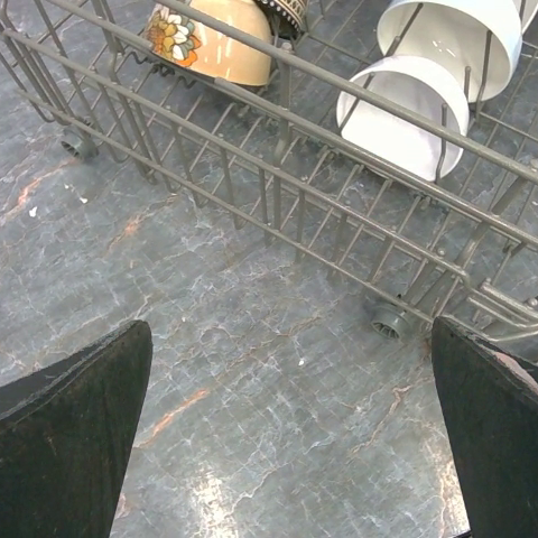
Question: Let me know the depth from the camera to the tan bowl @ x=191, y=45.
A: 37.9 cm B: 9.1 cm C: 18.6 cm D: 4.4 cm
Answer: A

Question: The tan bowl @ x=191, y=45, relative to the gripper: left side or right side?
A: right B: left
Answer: B

